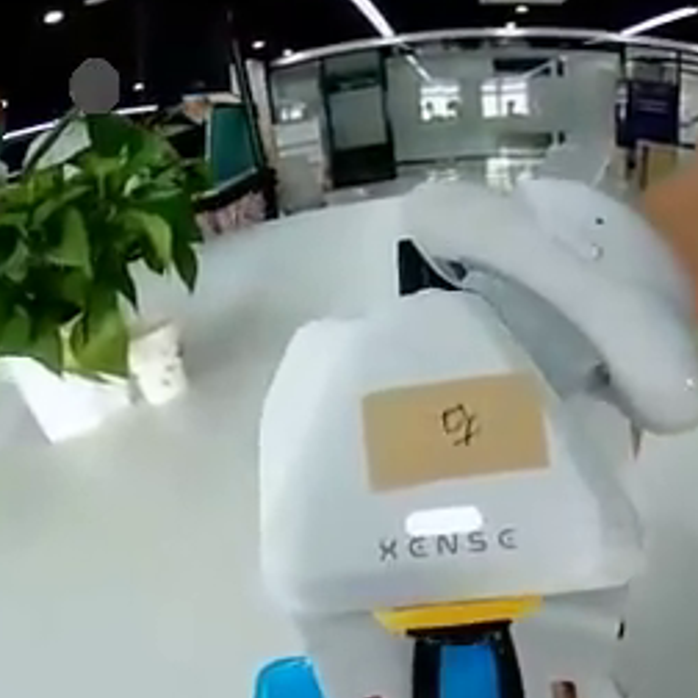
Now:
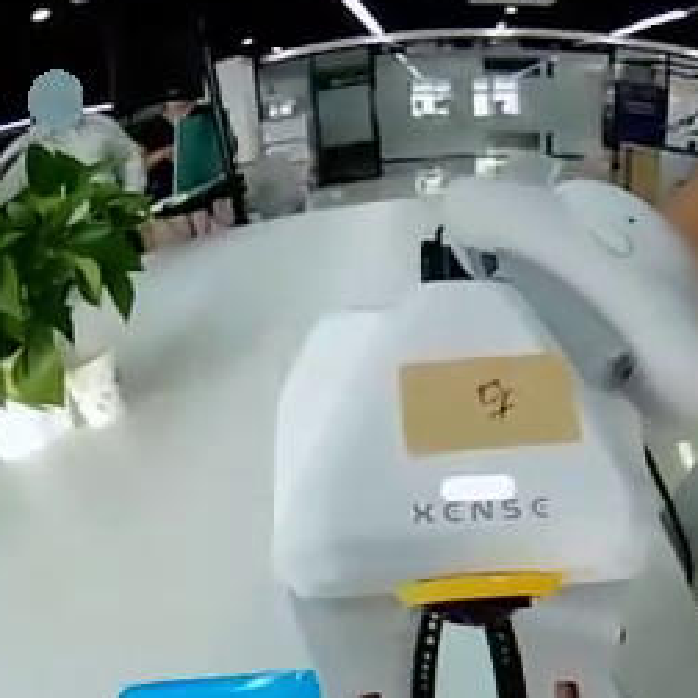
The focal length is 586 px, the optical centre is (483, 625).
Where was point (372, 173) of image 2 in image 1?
[385, 174]
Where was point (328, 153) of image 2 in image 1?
[341, 156]
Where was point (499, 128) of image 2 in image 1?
[511, 129]
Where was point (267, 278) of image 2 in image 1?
[316, 263]
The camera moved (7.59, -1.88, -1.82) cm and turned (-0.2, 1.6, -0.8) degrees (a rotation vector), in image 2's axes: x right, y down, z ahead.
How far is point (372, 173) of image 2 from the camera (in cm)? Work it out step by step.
In image 1: (385, 174)
Lens distortion: too large to triangulate
Estimated depth ≈ 404.7 cm
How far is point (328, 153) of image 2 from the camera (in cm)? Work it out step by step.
In image 1: (341, 156)
Lens distortion: too large to triangulate
Estimated depth ≈ 384.1 cm
